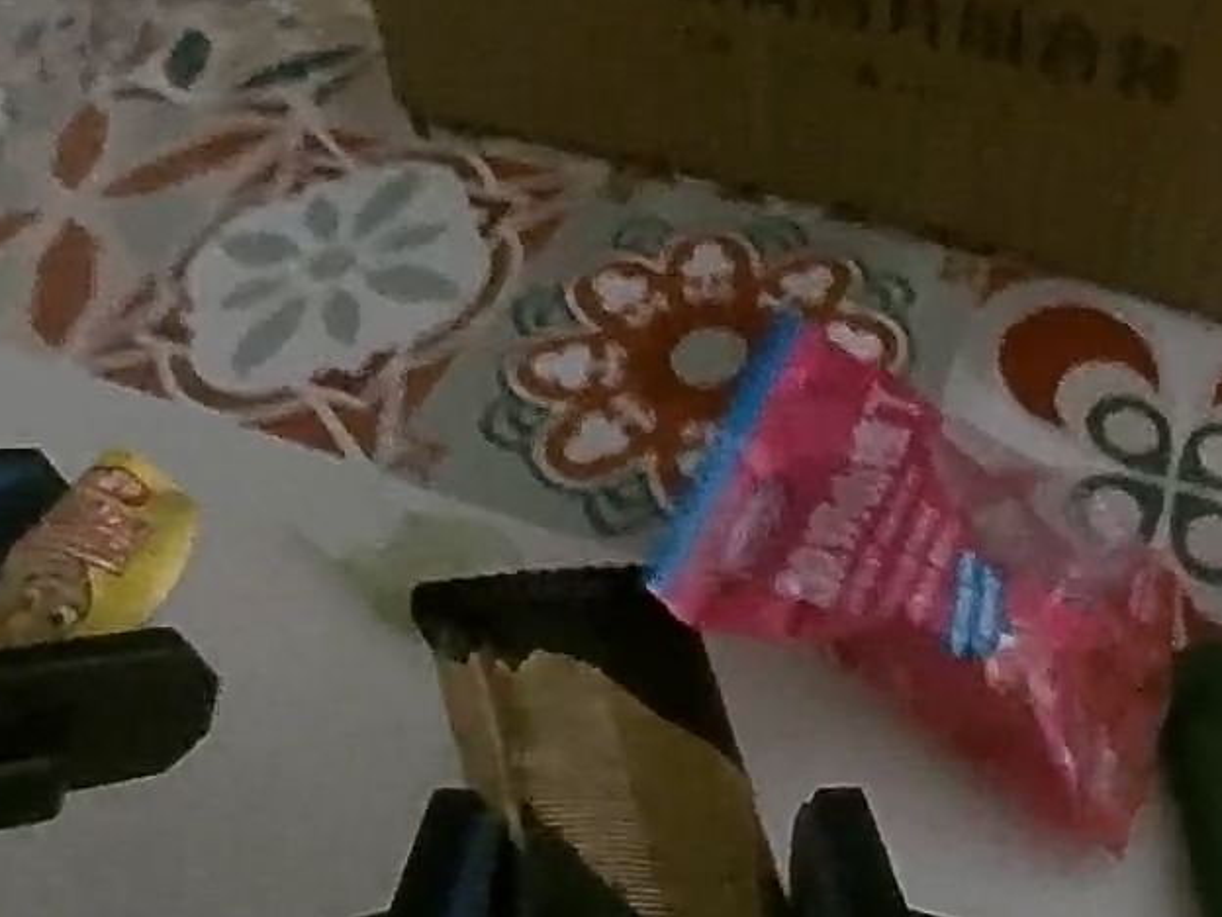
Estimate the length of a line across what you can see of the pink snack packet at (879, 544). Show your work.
Real size: about 7.9 cm
Edges: (707, 449), (1165, 702)
Size in the image = sqrt((1165 - 707)^2 + (702 - 449)^2) = 523 px
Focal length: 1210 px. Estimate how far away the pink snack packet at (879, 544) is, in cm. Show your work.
Distance = focal length * real size / size in the image = 1210 * 7.9 / 523 = 18.3 cm
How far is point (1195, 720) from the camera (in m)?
0.166
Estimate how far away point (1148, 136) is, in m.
0.203
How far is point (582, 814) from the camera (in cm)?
12.4
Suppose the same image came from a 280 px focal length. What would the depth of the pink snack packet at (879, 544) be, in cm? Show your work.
Distance = focal length * real size / size in the image = 280 * 7.9 / 523 = 4.2 cm
